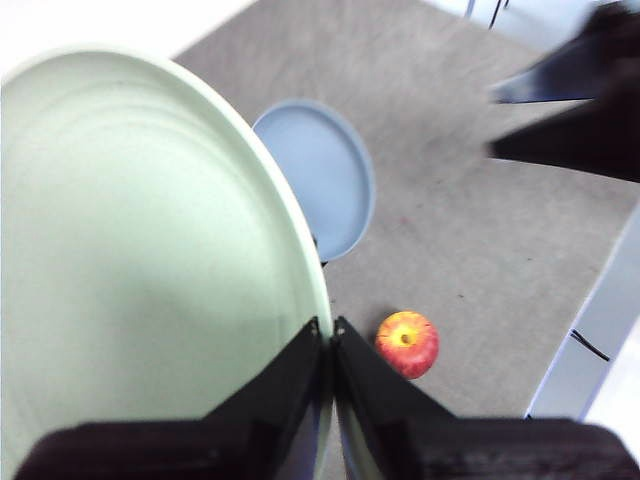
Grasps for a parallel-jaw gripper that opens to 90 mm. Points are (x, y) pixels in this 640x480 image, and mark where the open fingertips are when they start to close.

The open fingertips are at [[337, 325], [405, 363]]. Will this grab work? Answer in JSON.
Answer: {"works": false, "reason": "finger_hits_object"}

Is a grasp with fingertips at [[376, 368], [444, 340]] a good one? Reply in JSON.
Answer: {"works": true}

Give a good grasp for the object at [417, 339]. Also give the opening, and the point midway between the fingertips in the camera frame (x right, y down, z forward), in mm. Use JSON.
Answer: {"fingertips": [[370, 327], [442, 363]], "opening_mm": 90, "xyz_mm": [91, 122, 528]}

